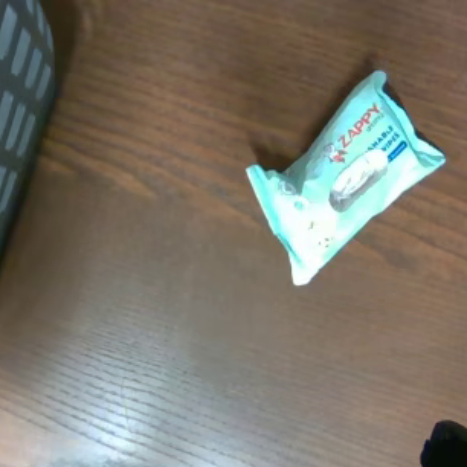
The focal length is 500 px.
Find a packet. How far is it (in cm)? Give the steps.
Pixel: (368, 159)
Edge pixels: (271, 229), (411, 123)
Span in pixels = √((411 - 271)² + (229 - 123)²) = 176 px
Actual span ≈ 10.5 cm
Depth = focal length · actual span / span in pixels = 500 · 10.5 / 176 = 29.8 cm
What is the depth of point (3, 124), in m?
0.27
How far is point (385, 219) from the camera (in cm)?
33.5
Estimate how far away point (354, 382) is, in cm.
34.1
